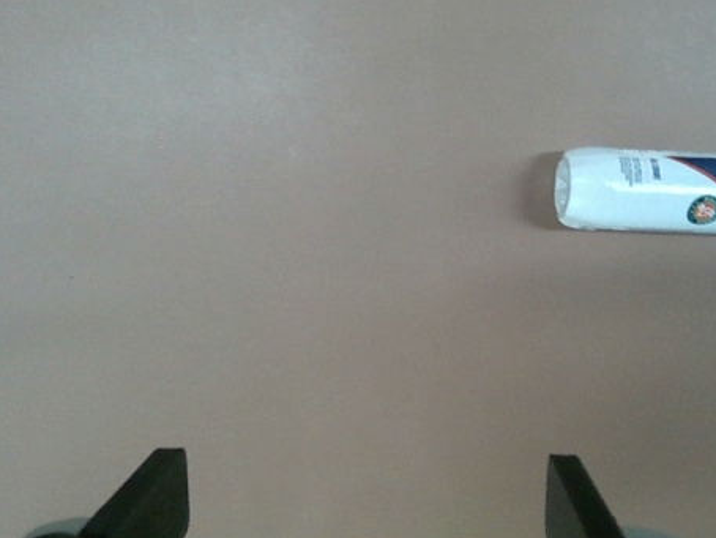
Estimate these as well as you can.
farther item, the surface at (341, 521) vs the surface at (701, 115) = surface at (341, 521)
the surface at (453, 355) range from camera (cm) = 64
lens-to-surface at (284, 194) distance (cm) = 62
